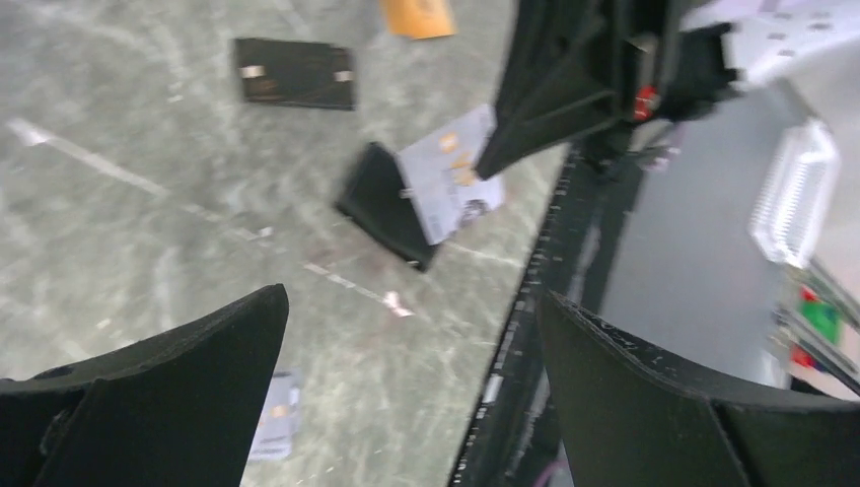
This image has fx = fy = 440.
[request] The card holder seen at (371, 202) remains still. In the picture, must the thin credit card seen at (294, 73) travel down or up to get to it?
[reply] down
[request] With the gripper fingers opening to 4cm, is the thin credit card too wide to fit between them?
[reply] Yes.
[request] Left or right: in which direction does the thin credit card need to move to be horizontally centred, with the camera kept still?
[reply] right
